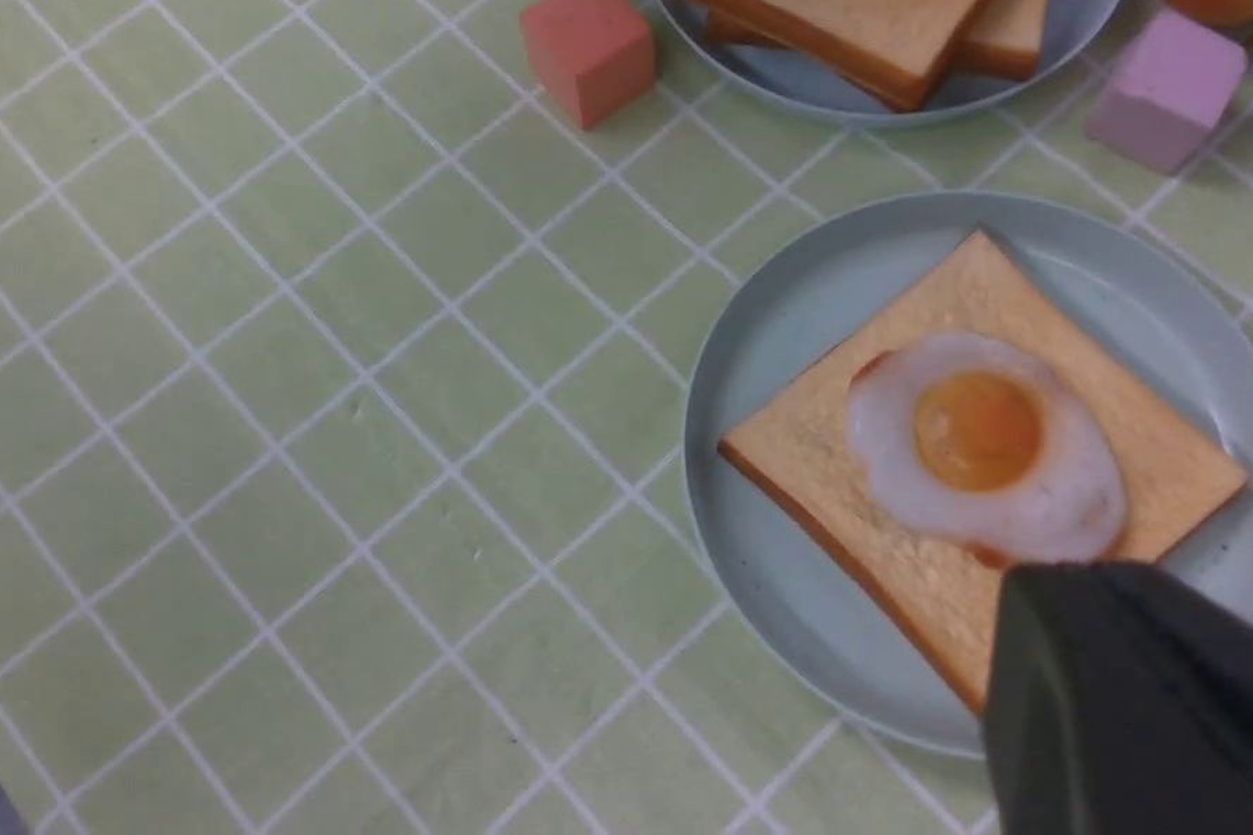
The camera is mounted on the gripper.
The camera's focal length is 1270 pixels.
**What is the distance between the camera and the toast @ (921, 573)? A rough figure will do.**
39 cm

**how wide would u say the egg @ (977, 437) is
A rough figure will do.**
9 cm

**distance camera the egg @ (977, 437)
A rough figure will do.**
39 cm

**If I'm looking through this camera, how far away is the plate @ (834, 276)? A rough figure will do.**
44 cm

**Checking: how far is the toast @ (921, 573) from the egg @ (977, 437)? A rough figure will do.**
5 cm

